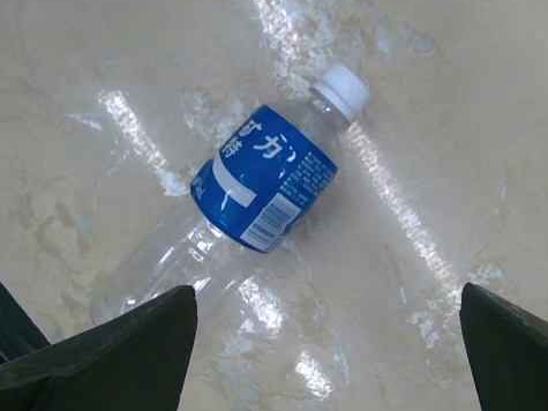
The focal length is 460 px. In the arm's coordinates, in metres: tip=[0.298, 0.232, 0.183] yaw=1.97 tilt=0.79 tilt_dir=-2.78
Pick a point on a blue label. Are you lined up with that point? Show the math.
Blue label: pixel (268, 174)
Going straight down, the gripper lands at: (320, 246)
Offset right in the picture ≈ -0.029 m
Offset up in the picture ≈ 0.045 m
Picture right, in the arm's axes = (cos(yaw), sin(yaw)) = (cos(1.97), sin(1.97)) = (-0.389, 0.921)
Picture up, in the arm's axes = (-sin(yaw), cos(yaw)) = (-0.921, -0.389)
Move = offset right × picture right + offset up × picture up = -0.029 × (-0.389, 0.921) + 0.045 × (-0.921, -0.389) = (-0.030, -0.044) m
New position = tip + move = (0.298, 0.232) + (-0.030, -0.044) = (0.268, 0.188) m
Distance to move = √((-0.030)² + (-0.044)²) = 0.053 m
Lined up (within 0.02 m)? 0.053 ≥ 0.02, so no
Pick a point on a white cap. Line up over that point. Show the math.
White cap: pixel (339, 83)
Going straight down, the gripper lands at: (320, 246)
Offset right in the picture ≈ 0.010 m
Offset up in the picture ≈ 0.097 m
Picture right, in the arm's axes = (cos(yaw), sin(yaw)) = (cos(1.97), sin(1.97)) = (-0.389, 0.921)
Picture up, in the arm's axes = (-sin(yaw), cos(yaw)) = (-0.921, -0.389)
Move = offset right × picture right + offset up × picture up = 0.010 × (-0.389, 0.921) + 0.097 × (-0.921, -0.389) = (-0.093, -0.029) m
New position = tip + move = (0.298, 0.232) + (-0.093, -0.029) = (0.205, 0.203) m
Distance to move = √((-0.093)² + (-0.029)²) = 0.097 m
Lined up already (within 0.02 m)? 0.097 ≥ 0.02, so no
